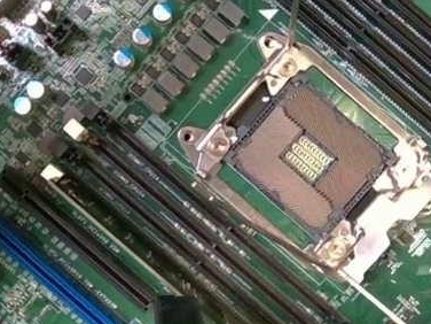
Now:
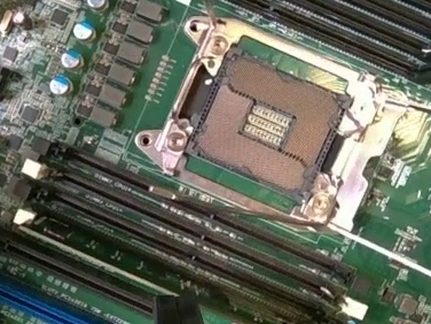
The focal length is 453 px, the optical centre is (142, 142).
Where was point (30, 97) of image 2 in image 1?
[89, 59]
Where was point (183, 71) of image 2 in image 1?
[245, 82]
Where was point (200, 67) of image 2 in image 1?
[262, 82]
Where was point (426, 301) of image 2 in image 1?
out of view
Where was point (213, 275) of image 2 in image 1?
[212, 284]
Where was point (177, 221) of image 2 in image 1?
[194, 222]
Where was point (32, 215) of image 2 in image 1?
[60, 174]
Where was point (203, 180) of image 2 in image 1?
[231, 192]
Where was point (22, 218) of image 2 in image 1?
[50, 174]
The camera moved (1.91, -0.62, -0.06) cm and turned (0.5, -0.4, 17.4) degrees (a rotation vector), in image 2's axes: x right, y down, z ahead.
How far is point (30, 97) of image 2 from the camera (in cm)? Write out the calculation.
Same point in image 1: (89, 59)
Lens distortion: small
With the camera's turn undone = (89, 59) rotated by (-0.5, 0.4, -17.4) degrees = (70, 82)
Disparity in x = 70 - 30 = 40 px
Pixels from centre = 70 - 142 = -72 px
Depth = (focal length * move right - pixels from centre * move ahead) / disparity = (453 * 1.91 - (-72) * (-0.06)) / 40 = (865.23 - 4.32) / 40 = 860.91 / 40 = 21.5 cm
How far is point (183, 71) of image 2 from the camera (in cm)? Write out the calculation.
Same point in image 1: (245, 82)
Lens distortion: small
With the camera's turn undone = (245, 82) rotated by (-0.5, 0.4, -17.4) degrees = (226, 57)
Disparity in x = 226 - 183 = 43 px
Pixels from centre = 226 - 142 = 84 px
Depth = (focal length * move right - pixels from centre * move ahead) / disparity = (453 * 1.91 - 84 * (-0.06)) / 43 = (865.23 - (-5.04)) / 43 = 870.27 / 43 = 20.2 cm
